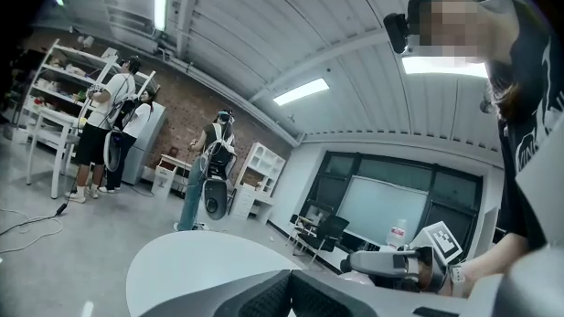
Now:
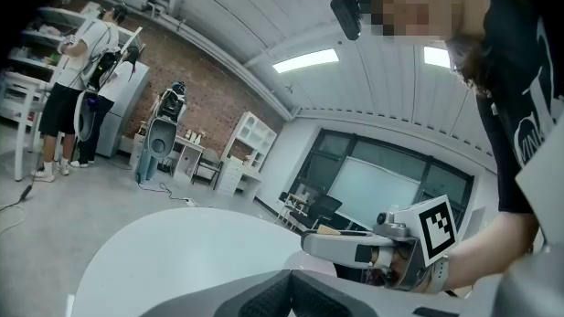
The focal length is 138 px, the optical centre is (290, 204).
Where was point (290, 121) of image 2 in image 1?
[296, 147]
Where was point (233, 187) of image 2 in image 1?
[246, 212]
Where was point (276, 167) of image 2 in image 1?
[286, 191]
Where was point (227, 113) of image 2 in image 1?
[238, 145]
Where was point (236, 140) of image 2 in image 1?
[247, 168]
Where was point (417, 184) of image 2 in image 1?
[425, 195]
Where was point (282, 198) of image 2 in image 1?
[292, 220]
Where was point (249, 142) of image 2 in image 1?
[259, 169]
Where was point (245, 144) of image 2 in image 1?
[256, 172]
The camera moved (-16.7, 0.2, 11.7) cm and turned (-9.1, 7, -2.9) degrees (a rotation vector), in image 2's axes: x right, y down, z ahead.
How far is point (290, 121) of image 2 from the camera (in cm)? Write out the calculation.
Match in image 1: (296, 147)
Lens distortion: too large to triangulate
Estimated depth ~ 376.1 cm
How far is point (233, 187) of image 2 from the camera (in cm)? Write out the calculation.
Match in image 1: (246, 212)
Lens distortion: small
Corrected for the turn = (246, 212) rotated by (9.1, -7, 2.9) degrees = (226, 187)
Shift in x = 226 - 233 = -7 px, too small to triangulate
Estimated depth ~ 300.4 cm
